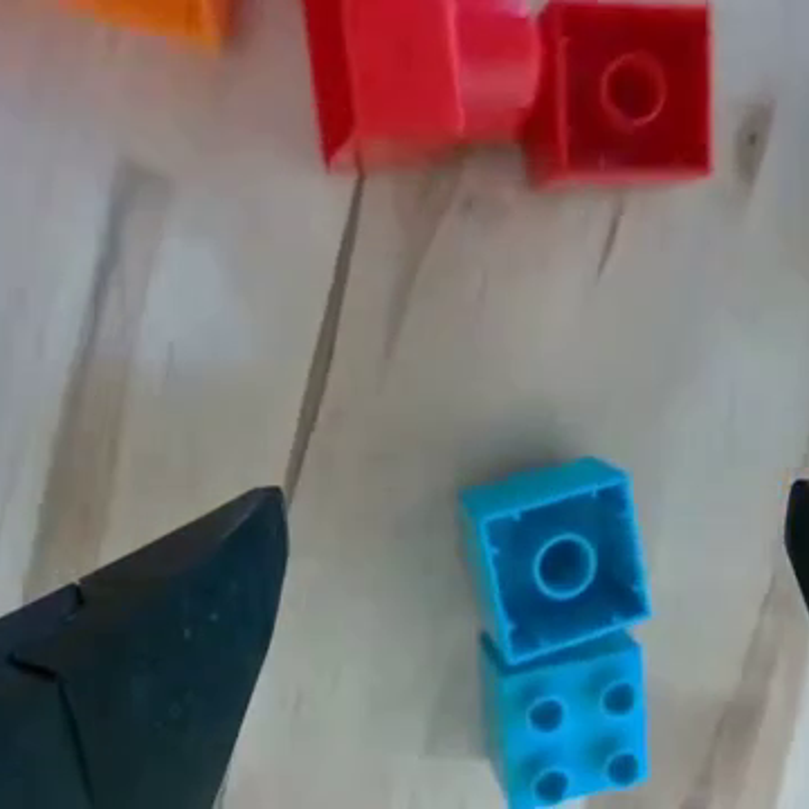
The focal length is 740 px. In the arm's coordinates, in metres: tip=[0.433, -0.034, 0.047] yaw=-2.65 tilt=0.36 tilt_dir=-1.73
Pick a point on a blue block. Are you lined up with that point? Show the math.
Blue block: at (549, 619)
Spot straight below the gripper: (494, 482)
Gap right in the image ≈ 0.010 m
Gap up in the image ≈ -0.027 m
Image right, in the arm's axes = (cos(yaw), sin(yaw)) = (cos(-2.65), sin(-2.65)) = (-0.882, -0.472)
Image up, in the arm's axes = (-sin(yaw), cos(yaw)) = (0.472, -0.882)
Move = gap right × image right + gap up × image up = 0.010 × (-0.882, -0.472) + (-0.027) × (0.472, -0.882) = (-0.022, 0.019) m
Goal = tip + move = (0.433, -0.034) + (-0.022, 0.019) = (0.411, -0.015) m
Distance to move = √((-0.022)² + 0.019²) = 0.029 m
Lined up (within 0.02 m)? 0.029 ≥ 0.02, so no
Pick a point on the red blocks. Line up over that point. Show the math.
Red blocks: at (502, 82)
Spot straight below the gripper: (494, 482)
Gap right in the image ≈ -0.002 m
Gap up in the image ≈ 0.074 m
Image right, in the arm's axes = (cos(yaw), sin(yaw)) = (cos(-2.65), sin(-2.65)) = (-0.882, -0.472)
Image up, in the arm's axes = (-sin(yaw), cos(yaw)) = (0.472, -0.882)
Move = gap right × image right + gap up × image up = -0.002 × (-0.882, -0.472) + 0.074 × (0.472, -0.882) = (0.037, -0.064) m
Goal = tip + move = (0.433, -0.034) + (0.037, -0.064) = (0.470, -0.098) m
Distance to move = √(0.037² + (-0.064)²) = 0.074 m
Lined up already (within 0.02 m)? 0.074 ≥ 0.02, so no
